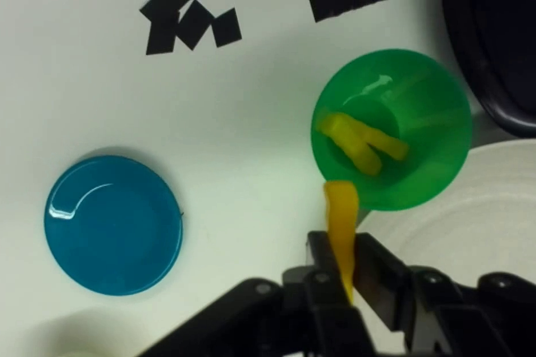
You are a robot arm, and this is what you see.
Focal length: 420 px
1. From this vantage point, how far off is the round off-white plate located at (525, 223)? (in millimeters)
280mm
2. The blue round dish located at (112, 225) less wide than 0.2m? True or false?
true
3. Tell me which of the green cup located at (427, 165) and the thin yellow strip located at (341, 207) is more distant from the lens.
the green cup
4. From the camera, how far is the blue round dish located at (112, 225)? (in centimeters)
29.5cm
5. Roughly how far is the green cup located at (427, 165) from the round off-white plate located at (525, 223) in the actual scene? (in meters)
0.101m
